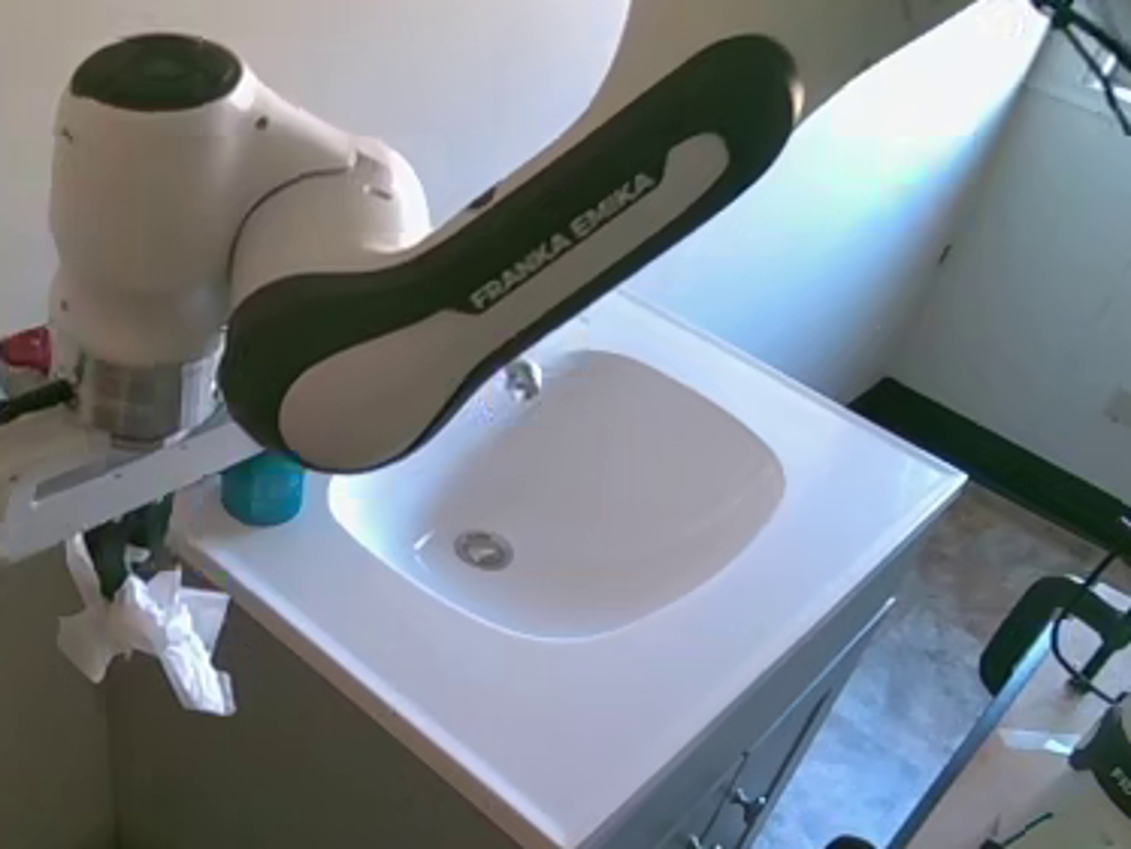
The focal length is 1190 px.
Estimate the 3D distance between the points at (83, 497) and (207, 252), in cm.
16.5
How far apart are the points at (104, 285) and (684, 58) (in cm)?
26.3
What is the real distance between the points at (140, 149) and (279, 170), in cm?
6.4
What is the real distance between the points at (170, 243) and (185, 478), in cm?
18.9
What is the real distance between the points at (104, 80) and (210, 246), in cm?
7.9
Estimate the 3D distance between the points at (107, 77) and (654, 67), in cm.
22.2
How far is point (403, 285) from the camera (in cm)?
46.1
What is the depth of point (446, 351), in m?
0.476
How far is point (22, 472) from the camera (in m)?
0.582
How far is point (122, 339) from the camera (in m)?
0.554
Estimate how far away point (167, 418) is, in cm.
59.1
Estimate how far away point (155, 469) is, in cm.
65.5
